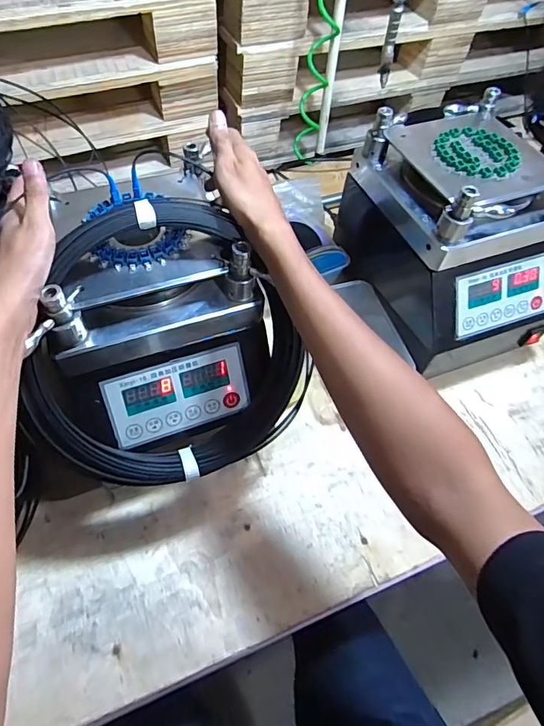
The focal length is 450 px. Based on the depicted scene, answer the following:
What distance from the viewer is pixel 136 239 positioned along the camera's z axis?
45.4 centimetres

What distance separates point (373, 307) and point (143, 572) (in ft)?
1.503

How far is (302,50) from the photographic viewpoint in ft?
2.716

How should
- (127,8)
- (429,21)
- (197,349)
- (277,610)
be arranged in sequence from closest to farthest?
(197,349), (277,610), (127,8), (429,21)

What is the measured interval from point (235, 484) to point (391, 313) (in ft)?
1.067

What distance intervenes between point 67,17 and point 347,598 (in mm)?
925

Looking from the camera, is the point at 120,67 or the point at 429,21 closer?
the point at 120,67

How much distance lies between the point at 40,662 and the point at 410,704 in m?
0.397

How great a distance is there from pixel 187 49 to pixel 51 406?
71.9cm

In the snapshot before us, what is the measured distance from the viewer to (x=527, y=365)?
739 millimetres

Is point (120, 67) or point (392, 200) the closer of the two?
point (392, 200)

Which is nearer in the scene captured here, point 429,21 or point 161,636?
point 161,636

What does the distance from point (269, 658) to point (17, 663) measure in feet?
2.629

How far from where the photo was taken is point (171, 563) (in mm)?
558

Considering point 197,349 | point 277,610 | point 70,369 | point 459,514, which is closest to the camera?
point 459,514

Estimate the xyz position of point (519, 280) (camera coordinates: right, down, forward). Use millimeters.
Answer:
(329, -116, 615)

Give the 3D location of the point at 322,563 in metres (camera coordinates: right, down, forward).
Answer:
(0.055, 0.226, 0.576)

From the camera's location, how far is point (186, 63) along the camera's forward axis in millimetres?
782

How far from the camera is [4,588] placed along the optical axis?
0.959ft

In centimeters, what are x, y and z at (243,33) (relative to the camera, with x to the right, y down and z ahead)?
(-5.3, -62.4, 76.0)

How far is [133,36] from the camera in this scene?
79.3cm

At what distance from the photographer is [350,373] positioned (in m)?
0.367

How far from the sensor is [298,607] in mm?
555
